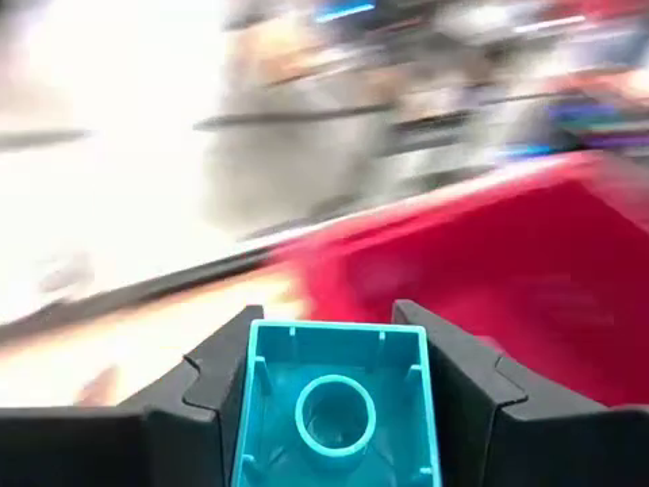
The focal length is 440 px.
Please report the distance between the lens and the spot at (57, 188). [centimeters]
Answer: 155.9 centimeters
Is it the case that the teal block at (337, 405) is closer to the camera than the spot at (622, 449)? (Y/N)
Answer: N
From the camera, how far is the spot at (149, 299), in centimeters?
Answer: 44.7 centimeters
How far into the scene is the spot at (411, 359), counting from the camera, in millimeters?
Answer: 88 millimeters
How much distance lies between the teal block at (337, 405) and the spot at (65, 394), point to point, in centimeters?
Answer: 36.4 centimeters
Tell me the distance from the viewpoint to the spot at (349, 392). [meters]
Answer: 0.078 meters
